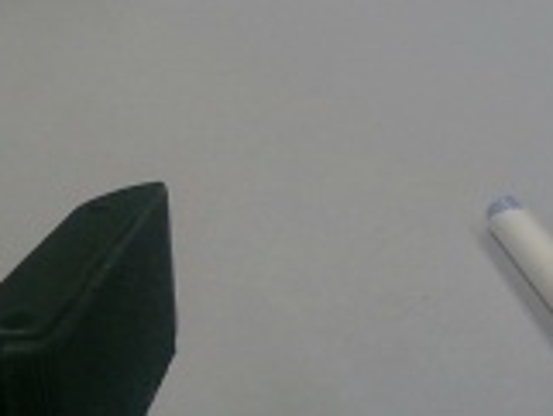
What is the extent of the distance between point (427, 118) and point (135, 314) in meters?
0.19

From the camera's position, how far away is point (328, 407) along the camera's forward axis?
0.601 feet

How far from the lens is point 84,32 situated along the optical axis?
0.33 meters

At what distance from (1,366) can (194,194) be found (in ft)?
0.59

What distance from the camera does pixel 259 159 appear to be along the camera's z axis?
256 millimetres

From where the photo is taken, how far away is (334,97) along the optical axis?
27.6 centimetres

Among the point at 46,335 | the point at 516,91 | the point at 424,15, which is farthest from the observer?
the point at 424,15

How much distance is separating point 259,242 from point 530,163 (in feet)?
0.30

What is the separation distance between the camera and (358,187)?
0.24 m

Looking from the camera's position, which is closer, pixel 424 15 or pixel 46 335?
pixel 46 335

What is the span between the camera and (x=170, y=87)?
0.961 feet

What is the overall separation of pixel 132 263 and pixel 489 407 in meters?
0.12

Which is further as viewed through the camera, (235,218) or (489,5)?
(489,5)

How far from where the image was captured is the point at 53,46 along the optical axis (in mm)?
325

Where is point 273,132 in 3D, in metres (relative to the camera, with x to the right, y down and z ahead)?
(-0.001, -0.027, 0.265)

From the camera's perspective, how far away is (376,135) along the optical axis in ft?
0.84

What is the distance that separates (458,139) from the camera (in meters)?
0.25

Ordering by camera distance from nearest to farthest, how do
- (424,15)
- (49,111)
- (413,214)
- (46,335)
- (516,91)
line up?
(46,335) < (413,214) < (516,91) < (49,111) < (424,15)

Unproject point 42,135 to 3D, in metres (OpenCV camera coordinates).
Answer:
(-0.084, -0.027, 0.279)

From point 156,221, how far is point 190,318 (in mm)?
122

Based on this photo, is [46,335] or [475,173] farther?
[475,173]

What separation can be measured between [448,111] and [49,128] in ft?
0.48

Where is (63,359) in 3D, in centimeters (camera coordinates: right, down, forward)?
(-1.8, 1.3, 6.7)
